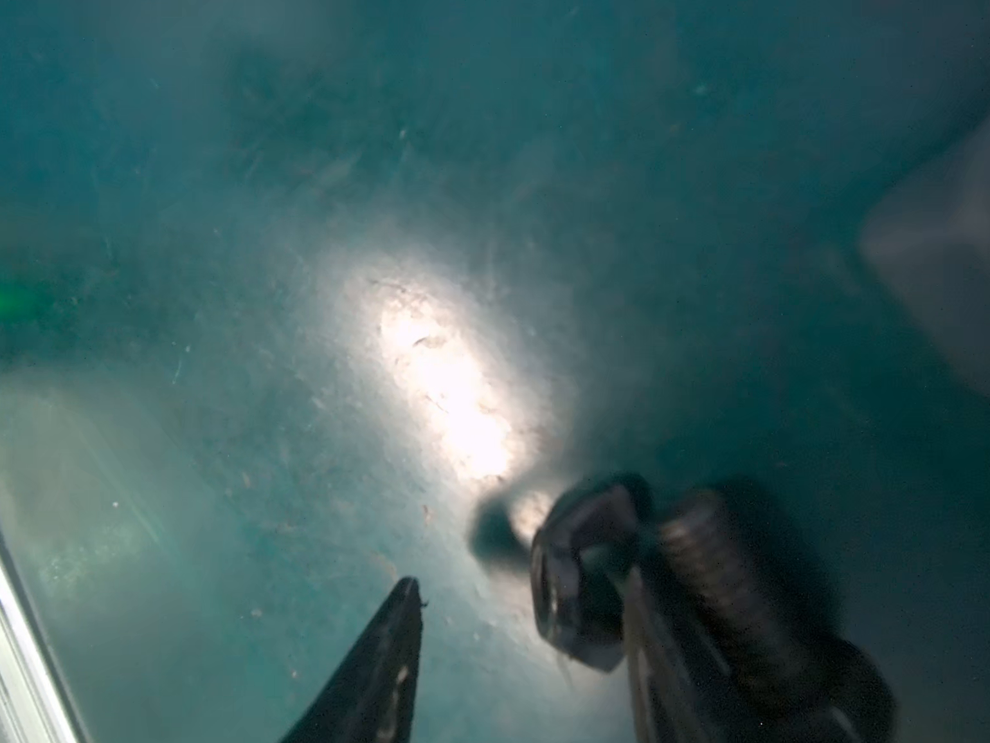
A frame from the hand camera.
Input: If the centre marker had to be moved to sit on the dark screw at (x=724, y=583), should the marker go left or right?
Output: right
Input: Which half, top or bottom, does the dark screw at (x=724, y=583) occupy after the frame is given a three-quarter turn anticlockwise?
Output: bottom
